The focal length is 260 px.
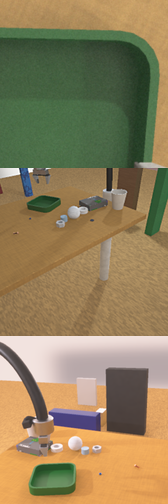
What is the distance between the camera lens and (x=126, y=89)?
9.50 inches

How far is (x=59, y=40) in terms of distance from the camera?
0.750 feet

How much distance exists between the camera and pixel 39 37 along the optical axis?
198 millimetres

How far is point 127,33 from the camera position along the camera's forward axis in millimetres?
206

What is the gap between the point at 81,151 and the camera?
243 millimetres
